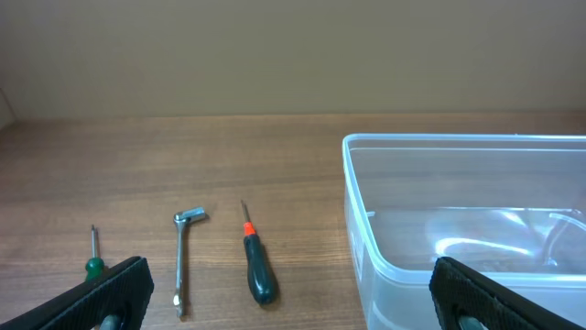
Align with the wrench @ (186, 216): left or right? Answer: left
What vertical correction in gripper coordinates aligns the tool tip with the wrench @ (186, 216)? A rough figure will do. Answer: down: 134 millimeters
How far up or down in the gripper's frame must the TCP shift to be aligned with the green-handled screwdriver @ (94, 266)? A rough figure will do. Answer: down: 139 millimeters
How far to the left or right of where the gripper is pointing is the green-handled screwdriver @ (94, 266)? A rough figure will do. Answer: left: 192 millimeters
